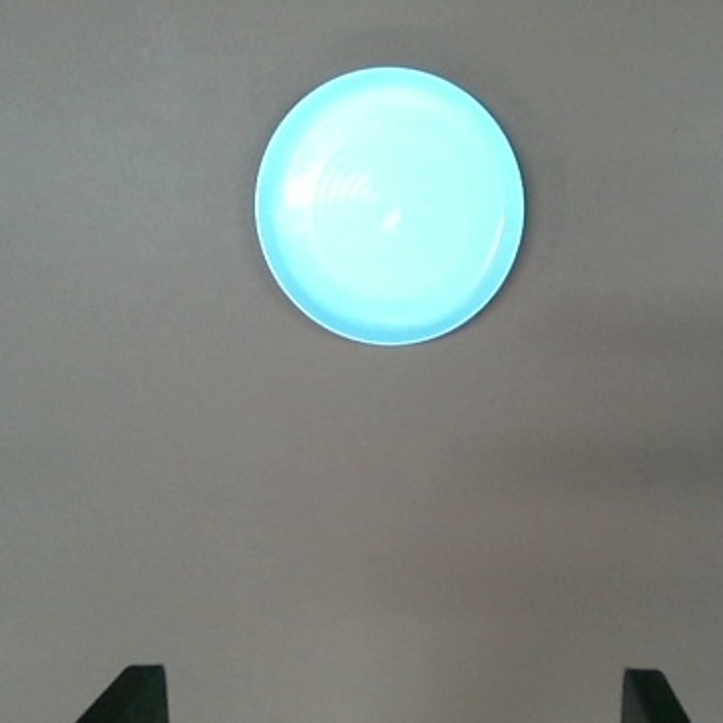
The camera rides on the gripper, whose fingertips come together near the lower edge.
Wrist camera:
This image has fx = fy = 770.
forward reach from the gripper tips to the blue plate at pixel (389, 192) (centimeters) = 39.4
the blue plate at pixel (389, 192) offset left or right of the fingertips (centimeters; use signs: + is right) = -2.8
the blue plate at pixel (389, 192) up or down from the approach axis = up
